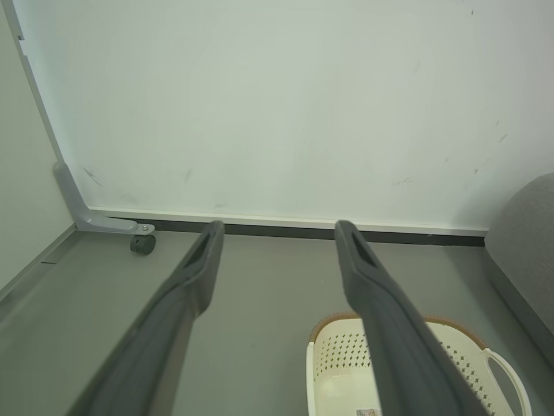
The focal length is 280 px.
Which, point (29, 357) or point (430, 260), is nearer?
point (29, 357)

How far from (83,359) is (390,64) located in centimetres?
86.9

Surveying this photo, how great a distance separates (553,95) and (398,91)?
368 mm

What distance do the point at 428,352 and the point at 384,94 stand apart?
671 millimetres

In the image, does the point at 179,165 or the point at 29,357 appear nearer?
the point at 29,357

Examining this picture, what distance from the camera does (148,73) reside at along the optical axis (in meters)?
0.614

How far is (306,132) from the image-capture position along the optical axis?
2.229 feet

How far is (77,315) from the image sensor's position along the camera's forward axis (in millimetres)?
593

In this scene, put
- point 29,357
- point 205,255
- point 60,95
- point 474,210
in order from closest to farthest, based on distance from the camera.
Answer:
point 205,255
point 29,357
point 60,95
point 474,210

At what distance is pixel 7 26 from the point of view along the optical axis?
509 millimetres

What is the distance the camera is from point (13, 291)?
0.631 m

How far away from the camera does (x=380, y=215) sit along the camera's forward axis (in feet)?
2.633

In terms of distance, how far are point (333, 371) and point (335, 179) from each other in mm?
454

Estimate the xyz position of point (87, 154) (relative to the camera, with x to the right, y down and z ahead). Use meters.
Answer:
(-0.487, -0.138, 0.713)

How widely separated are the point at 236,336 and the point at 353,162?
501mm

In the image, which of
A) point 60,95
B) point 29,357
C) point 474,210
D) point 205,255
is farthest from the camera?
point 474,210

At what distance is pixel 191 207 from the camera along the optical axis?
2.611ft

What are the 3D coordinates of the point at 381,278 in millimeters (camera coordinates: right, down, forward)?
(33, 23, 87)

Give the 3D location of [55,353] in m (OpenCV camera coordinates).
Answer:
(-0.441, 0.289, 0.523)

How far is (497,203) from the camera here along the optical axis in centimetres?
77.2

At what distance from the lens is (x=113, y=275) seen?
0.687 m

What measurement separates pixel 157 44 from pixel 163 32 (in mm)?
27

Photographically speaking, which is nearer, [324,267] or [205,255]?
[205,255]
